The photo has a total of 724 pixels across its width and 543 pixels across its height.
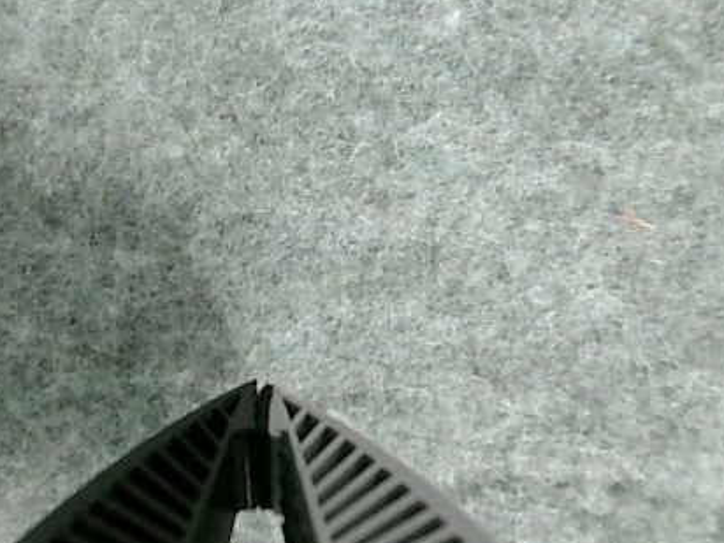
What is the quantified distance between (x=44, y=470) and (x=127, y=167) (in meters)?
0.053

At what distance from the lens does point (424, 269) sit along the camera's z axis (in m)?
0.139

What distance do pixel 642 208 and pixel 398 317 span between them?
0.155 ft

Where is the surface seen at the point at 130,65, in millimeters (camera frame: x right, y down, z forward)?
(-40, -35, 135)

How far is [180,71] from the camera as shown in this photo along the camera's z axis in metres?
0.136

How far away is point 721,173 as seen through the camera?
0.146 meters

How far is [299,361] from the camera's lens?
0.447ft

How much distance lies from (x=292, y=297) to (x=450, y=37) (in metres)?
0.053

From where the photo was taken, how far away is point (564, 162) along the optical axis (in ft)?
0.469

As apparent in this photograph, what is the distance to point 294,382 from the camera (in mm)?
136

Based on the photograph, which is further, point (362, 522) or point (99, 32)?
point (99, 32)

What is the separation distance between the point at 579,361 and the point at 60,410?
0.295ft

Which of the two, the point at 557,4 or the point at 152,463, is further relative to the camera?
the point at 557,4

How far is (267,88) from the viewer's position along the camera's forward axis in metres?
0.137

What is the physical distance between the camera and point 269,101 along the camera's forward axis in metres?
0.137

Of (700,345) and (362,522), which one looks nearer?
(362,522)

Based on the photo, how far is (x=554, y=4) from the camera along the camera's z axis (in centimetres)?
14.4

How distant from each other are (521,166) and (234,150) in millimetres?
50

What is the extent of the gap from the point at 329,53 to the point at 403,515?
3.25 inches

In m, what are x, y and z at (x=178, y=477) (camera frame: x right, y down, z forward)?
(-0.024, 0.026, 0.100)

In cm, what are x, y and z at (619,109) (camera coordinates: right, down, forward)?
(4.5, -2.8, 14.5)
